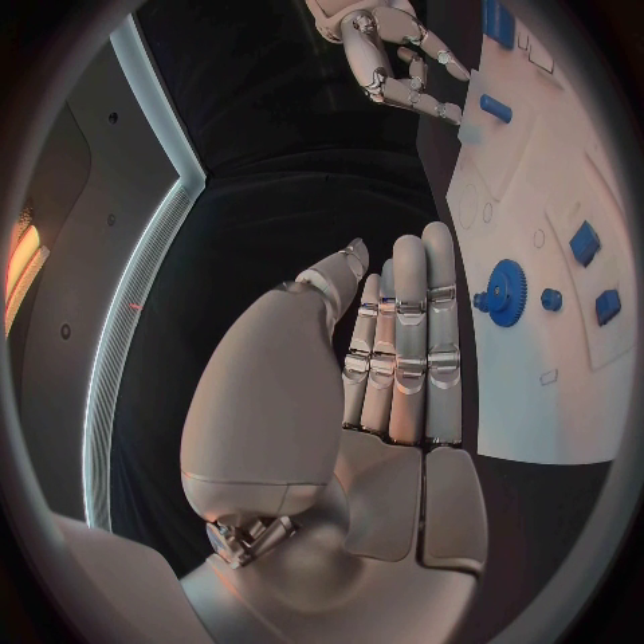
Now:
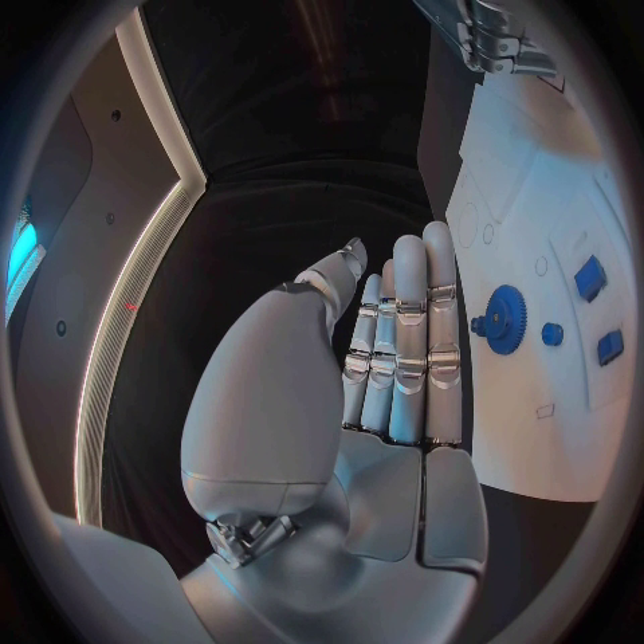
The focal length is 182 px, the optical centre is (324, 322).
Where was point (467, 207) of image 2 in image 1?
[466, 189]
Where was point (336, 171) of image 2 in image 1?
[335, 161]
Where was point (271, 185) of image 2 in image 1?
[271, 178]
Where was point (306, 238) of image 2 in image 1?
[308, 228]
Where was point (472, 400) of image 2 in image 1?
[477, 376]
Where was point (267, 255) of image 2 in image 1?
[269, 247]
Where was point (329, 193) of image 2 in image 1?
[329, 183]
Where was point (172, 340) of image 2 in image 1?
[176, 336]
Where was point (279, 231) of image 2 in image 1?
[281, 222]
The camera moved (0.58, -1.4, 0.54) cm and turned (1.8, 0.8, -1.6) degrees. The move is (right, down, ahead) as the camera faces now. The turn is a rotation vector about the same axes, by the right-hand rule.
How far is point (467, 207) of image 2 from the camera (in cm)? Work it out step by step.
Same point in image 1: (466, 189)
Lens distortion: too large to triangulate
Depth ≈ 22.0 cm
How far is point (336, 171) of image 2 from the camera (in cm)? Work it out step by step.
Same point in image 1: (335, 161)
Lens distortion: too large to triangulate
Depth ≈ 87.9 cm
